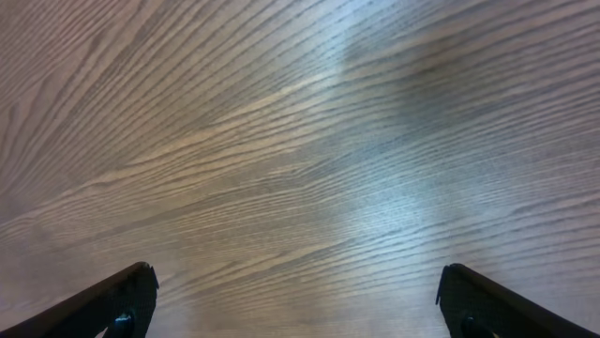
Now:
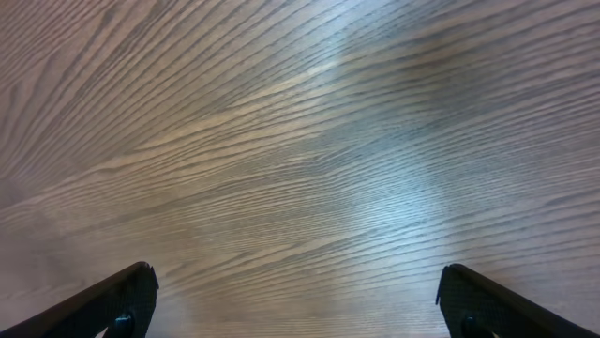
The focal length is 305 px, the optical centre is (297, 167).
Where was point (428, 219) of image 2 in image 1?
[403, 228]
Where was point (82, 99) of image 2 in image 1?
[75, 117]
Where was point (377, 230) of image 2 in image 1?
[356, 239]
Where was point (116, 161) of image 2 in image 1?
[109, 176]
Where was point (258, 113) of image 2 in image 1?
[237, 129]
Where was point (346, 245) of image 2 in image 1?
[327, 254]
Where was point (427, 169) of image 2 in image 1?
[400, 180]
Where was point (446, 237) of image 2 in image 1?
[424, 244]
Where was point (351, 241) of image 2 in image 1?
[331, 250]
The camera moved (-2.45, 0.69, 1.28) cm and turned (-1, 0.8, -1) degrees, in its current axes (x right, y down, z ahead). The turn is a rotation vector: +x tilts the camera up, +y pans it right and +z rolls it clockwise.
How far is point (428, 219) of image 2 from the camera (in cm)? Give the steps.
Match in image 1: (403, 228)
Lens distortion: small
With the camera's turn undone = (403, 228) rotated by (1, -0.8, 1) degrees = (397, 224)
Shift in x = 397 - 428 = -31 px
Pixels from centre = 397 - 297 = 100 px
Depth = (focal length * move right - pixels from centre * move ahead) / shift = (305 * (-2.45) - 100 * 1.28) / (-31) = (-747.25 - 128) / (-31) = -875.25 / (-31) = 28.2 cm
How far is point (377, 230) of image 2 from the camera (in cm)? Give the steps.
Match in image 1: (356, 239)
Lens distortion: small
With the camera's turn undone = (356, 239) rotated by (1, -0.8, 1) degrees = (350, 234)
Shift in x = 350 - 377 = -27 px
Pixels from centre = 350 - 297 = 53 px
Depth = (focal length * move right - pixels from centre * move ahead) / shift = (305 * (-2.45) - 53 * 1.28) / (-27) = (-747.25 - 67.84) / (-27) = -815.09 / (-27) = 30.2 cm
